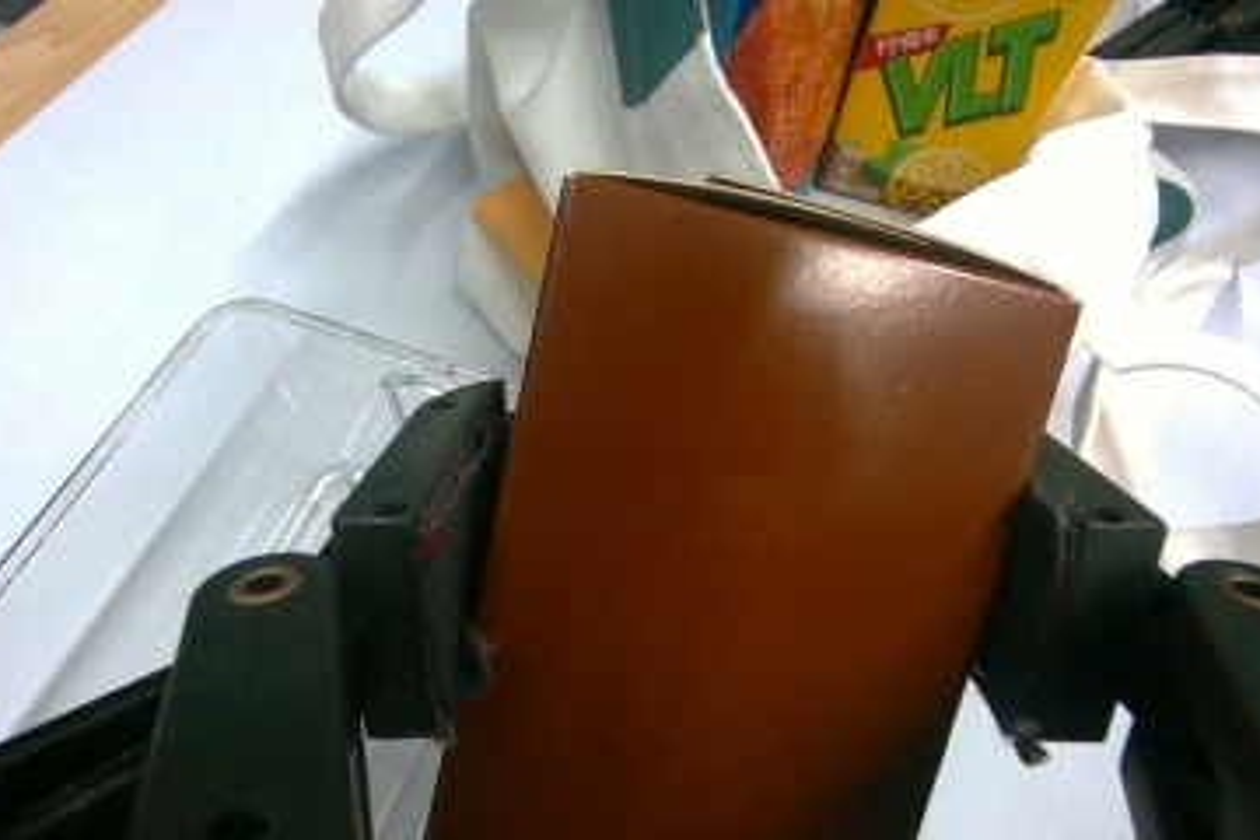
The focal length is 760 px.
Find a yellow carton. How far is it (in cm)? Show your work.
Location: (967, 61)
Endpoints: (860, 58), (1038, 119)
Size in pixels = √((1038 - 860)² + (119 - 58)²) = 188 px
True size ≈ 6.2 cm
Distance = focal length · true size / size in pixels = 760 · 6.2 / 188 = 25.1 cm
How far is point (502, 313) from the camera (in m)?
0.24
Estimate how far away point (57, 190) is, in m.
0.28
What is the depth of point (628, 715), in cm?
8.2
